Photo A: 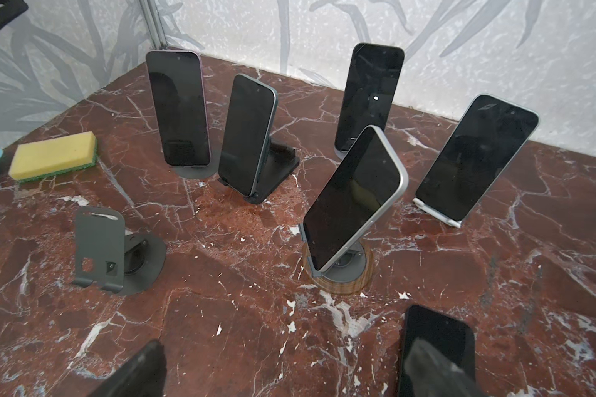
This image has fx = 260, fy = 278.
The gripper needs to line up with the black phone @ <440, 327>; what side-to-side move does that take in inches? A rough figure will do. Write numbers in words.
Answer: Right by seven inches.
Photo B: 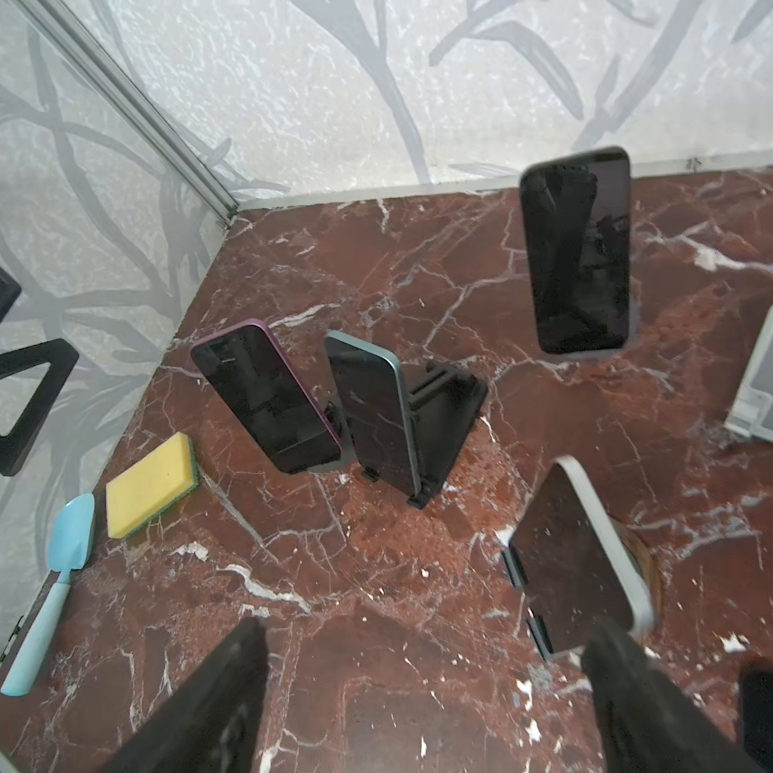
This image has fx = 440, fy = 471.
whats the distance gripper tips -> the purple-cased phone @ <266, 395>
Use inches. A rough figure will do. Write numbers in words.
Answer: Twelve inches.
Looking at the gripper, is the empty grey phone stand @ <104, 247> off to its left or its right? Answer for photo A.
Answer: Left.
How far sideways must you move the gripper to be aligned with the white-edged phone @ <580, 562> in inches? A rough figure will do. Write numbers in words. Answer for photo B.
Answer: Right by three inches.
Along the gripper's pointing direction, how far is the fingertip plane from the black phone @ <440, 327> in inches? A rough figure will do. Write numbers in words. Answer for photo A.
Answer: Five inches.
